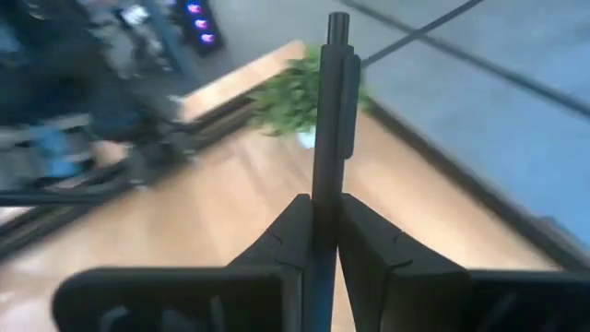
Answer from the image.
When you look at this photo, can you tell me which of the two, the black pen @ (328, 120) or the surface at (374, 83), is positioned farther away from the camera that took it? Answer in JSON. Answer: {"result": "surface at (374, 83)"}
